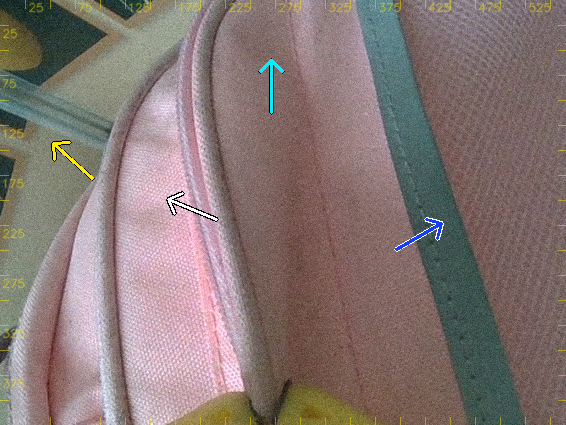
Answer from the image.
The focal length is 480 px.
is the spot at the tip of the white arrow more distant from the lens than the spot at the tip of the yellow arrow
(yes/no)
No
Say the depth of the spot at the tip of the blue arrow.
That's 11.6cm.
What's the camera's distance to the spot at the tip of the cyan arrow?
That's 13.2cm.
